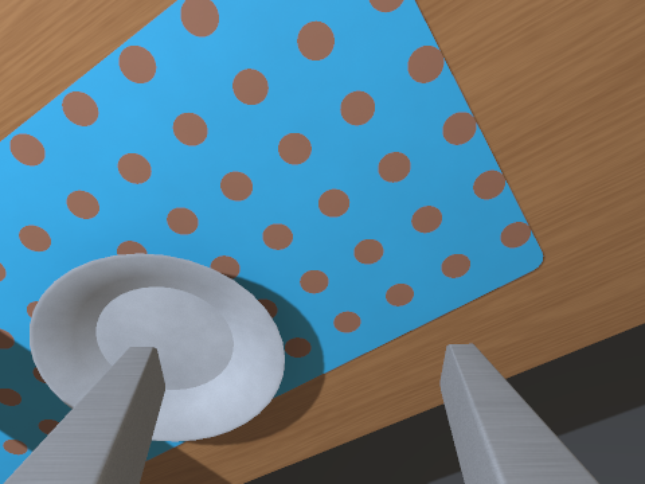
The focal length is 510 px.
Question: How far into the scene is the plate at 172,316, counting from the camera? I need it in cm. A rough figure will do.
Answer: 35

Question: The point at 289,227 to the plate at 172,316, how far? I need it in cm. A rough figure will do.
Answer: 11

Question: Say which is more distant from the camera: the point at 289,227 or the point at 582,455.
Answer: point at 582,455

